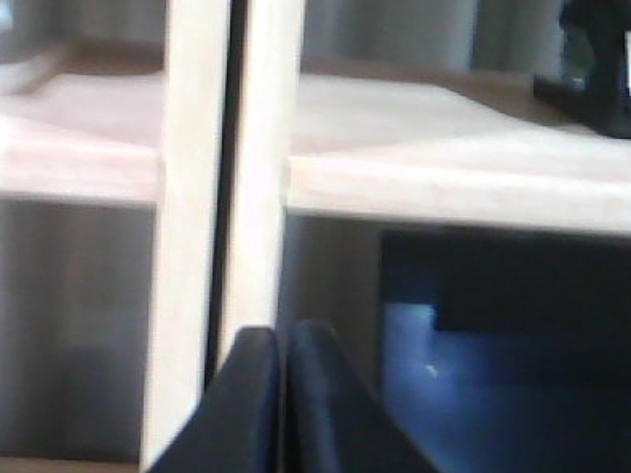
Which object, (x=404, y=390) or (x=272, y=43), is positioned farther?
(x=404, y=390)

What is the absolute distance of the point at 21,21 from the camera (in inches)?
14.90

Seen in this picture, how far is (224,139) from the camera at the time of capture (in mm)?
261

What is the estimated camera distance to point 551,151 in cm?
32.4

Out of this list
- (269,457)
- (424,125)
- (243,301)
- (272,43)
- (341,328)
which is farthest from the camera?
(341,328)

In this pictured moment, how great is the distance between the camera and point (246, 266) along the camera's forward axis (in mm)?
273

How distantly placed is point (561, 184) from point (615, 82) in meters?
0.10

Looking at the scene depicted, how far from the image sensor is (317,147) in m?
0.29

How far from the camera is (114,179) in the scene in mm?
269

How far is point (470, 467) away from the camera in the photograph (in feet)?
1.95

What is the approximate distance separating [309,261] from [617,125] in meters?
0.36

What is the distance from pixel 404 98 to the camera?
0.41 m

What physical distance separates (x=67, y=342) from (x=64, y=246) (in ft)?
0.29

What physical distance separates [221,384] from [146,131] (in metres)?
0.20

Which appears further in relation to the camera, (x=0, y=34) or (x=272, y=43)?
(x=0, y=34)

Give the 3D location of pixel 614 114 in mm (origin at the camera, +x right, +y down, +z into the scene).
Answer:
(132, -55, 353)

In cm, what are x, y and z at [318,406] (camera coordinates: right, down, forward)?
(0.0, 2.1, 9.8)

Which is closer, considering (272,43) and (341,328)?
(272,43)

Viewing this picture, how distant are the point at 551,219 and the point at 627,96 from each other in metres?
0.10

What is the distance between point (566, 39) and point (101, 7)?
368 mm

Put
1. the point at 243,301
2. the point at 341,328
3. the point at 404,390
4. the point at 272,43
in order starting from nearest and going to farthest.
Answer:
1. the point at 272,43
2. the point at 243,301
3. the point at 404,390
4. the point at 341,328

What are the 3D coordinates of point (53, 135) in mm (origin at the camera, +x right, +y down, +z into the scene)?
(-96, -37, 282)

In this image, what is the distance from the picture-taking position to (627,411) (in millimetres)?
614
